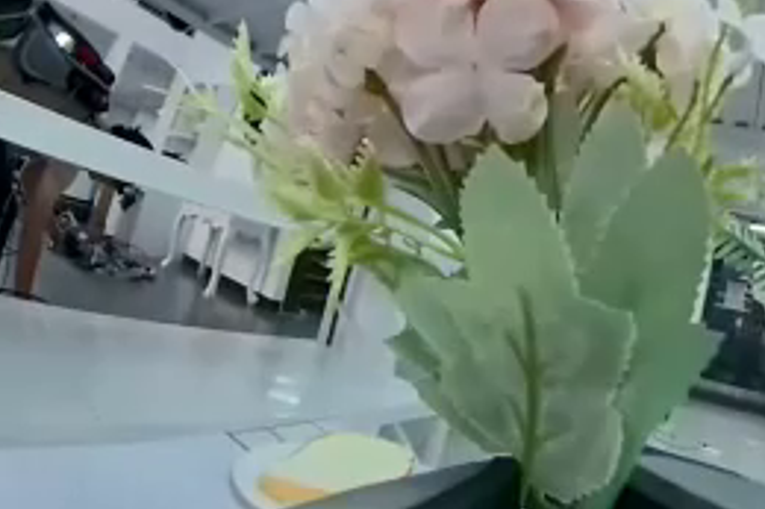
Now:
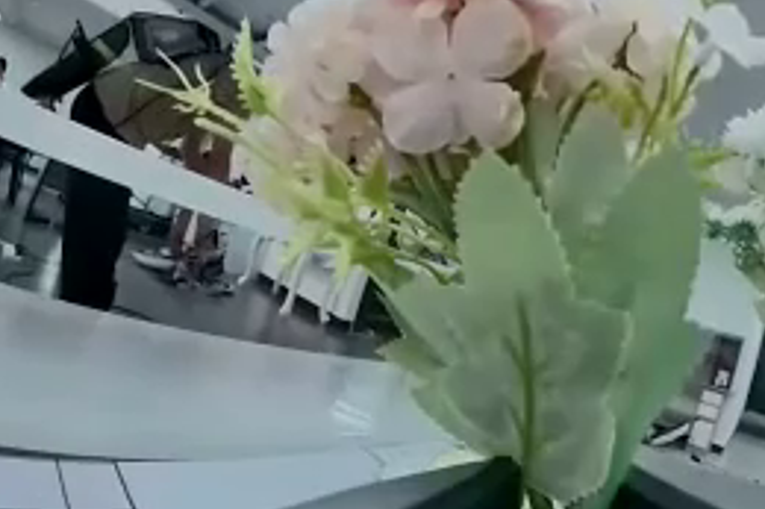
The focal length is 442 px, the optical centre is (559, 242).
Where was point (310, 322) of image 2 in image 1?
[237, 303]
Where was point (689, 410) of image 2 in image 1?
hidden
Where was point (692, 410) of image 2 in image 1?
hidden
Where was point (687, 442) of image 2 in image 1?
hidden
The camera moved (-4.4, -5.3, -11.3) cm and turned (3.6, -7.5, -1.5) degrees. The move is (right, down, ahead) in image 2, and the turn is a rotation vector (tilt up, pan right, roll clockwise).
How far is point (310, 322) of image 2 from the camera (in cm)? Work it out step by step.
In image 1: (237, 303)
Lens distortion: too large to triangulate
Depth ≈ 366.9 cm
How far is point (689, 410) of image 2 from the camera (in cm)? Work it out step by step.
In image 1: hidden, so can't triangulate
Depth ≈ 459.3 cm
